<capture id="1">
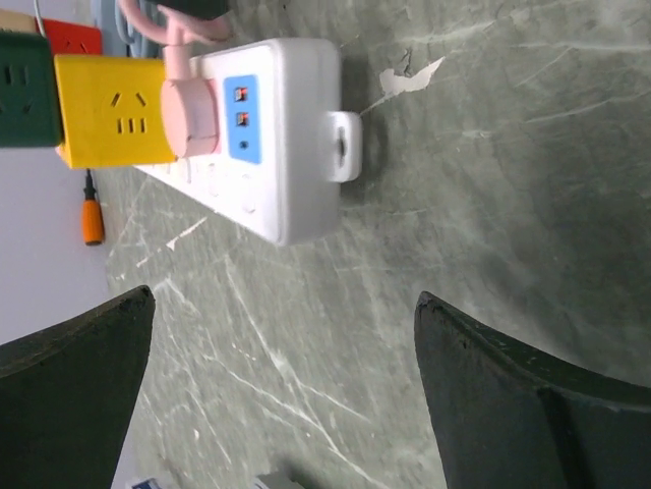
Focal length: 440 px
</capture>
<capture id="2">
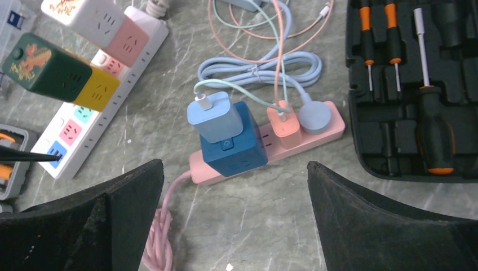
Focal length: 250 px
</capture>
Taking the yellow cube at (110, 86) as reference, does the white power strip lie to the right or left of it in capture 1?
Right.
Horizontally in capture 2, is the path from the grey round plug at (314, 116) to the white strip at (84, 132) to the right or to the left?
Left.
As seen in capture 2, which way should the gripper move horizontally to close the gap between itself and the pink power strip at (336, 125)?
Right.
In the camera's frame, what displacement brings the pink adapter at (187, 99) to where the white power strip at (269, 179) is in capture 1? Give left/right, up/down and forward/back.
Right 0.038 metres, down 0.039 metres and back 0.023 metres.
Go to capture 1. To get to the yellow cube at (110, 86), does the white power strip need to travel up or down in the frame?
Up.
